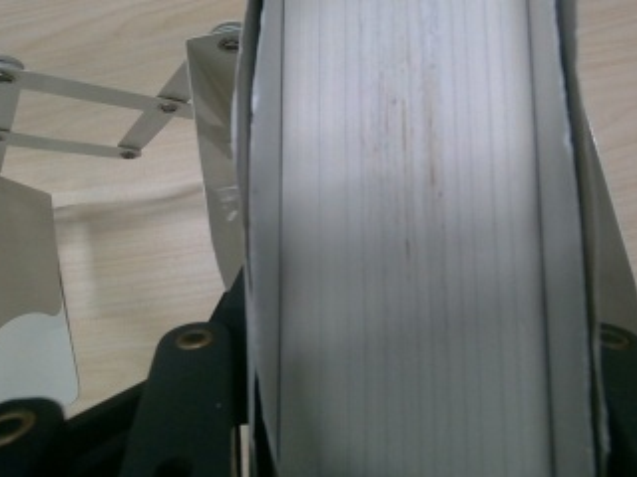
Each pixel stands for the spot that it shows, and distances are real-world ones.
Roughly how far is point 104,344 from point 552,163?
0.292 metres

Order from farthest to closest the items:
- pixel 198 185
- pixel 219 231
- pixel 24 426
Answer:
pixel 198 185, pixel 219 231, pixel 24 426

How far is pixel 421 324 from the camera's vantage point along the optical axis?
62 millimetres

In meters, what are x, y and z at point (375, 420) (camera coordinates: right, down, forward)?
(0.008, 0.027, 0.063)

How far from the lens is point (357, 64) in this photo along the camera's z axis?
0.066m

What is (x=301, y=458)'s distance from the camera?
0.064 meters

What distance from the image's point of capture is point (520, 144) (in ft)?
0.203

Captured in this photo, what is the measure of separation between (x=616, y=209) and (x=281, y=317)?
30.0 cm

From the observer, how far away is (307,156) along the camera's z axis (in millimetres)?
66

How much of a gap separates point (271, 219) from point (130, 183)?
262 mm

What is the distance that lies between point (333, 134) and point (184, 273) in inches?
9.53

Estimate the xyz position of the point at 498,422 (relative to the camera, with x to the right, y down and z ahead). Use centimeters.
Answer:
(2.5, 2.6, 6.0)

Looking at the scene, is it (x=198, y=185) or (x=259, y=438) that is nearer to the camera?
(x=259, y=438)

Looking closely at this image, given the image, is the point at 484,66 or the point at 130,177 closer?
the point at 484,66

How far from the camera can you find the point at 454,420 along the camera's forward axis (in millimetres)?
61

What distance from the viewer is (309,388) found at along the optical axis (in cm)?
6.4

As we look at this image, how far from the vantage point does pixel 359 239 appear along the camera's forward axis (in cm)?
6.4

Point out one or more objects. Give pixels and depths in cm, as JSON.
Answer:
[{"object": "thick white block", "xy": [409, 247], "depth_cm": 6.3}]
